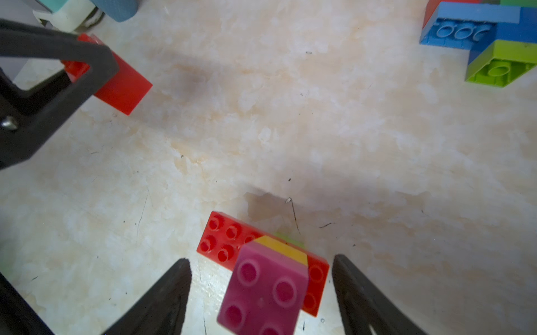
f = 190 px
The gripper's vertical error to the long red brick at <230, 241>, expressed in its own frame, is 2.8 cm down.
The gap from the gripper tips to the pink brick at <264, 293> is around 1.8 cm.
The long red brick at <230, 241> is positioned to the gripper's left.
